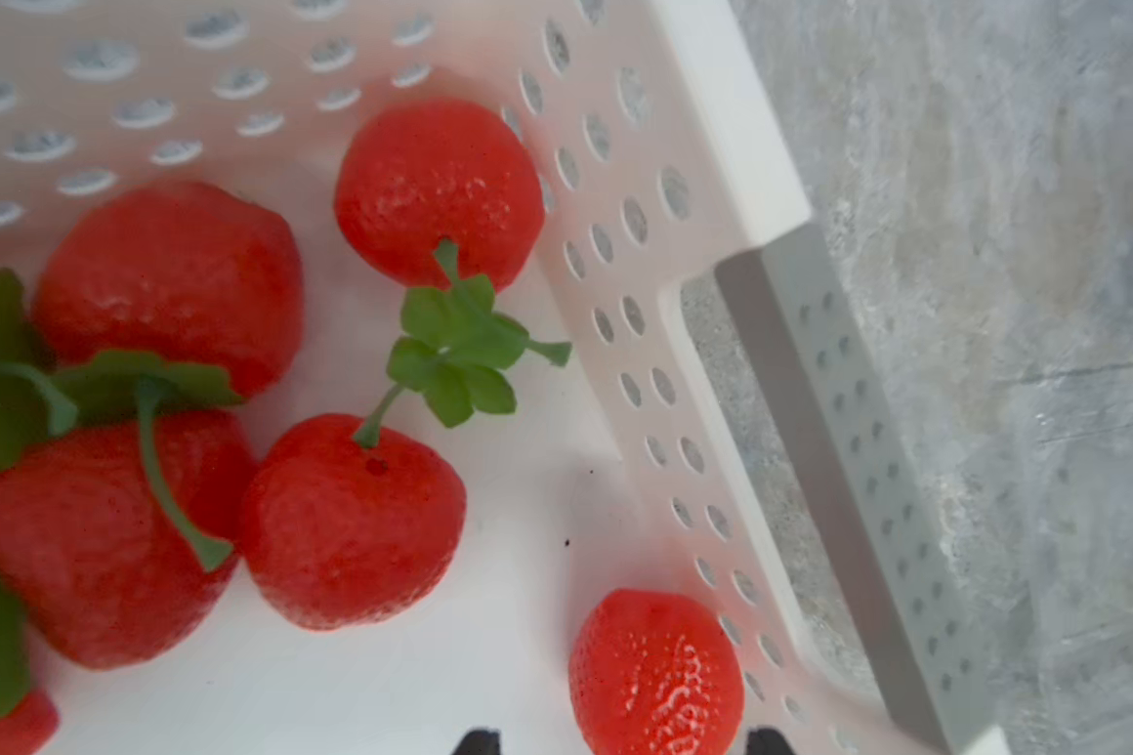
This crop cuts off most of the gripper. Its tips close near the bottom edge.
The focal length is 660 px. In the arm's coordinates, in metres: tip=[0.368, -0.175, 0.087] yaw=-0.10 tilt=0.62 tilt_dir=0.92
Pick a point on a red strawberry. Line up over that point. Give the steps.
Red strawberry: at (350, 516)
Going straight down, the gripper lands at: (526, 618)
Offset right in the image ≈ -0.039 m
Offset up in the image ≈ 0.030 m
Image right, in the arm's axes = (cos(yaw), sin(yaw)) = (cos(-0.10), sin(-0.10)) = (0.995, -0.100)
Image up, in the arm's axes = (-sin(yaw), cos(yaw)) = (0.100, 0.995)
Move = offset right × image right + offset up × image up = -0.039 × (0.995, -0.100) + 0.030 × (0.100, 0.995) = (-0.036, 0.034) m
New position = tip + move = (0.368, -0.175) + (-0.036, 0.034) = (0.332, -0.141) m
Length of the move = √((-0.036)² + 0.034²) = 0.050 m
Lined up to begin with (within 0.02 m)? 0.050 ≥ 0.02, so no
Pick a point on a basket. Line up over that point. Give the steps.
Basket: at (30, 12)
Going straight down, the gripper lands at: (526, 618)
Offset right in the image ≈ -0.073 m
Offset up in the image ≈ 0.091 m
Image right, in the arm's axes = (cos(yaw), sin(yaw)) = (cos(-0.10), sin(-0.10)) = (0.995, -0.100)
Image up, in the arm's axes = (-sin(yaw), cos(yaw)) = (0.100, 0.995)
Move = offset right × image right + offset up × image up = -0.073 × (0.995, -0.100) + 0.091 × (0.100, 0.995) = (-0.064, 0.098) m
New position = tip + move = (0.368, -0.175) + (-0.064, 0.098) = (0.304, -0.077) m
Length of the move = √((-0.064)² + 0.098²) = 0.117 m
Lined up to begin with (within 0.02 m)? 0.117 ≥ 0.02, so no
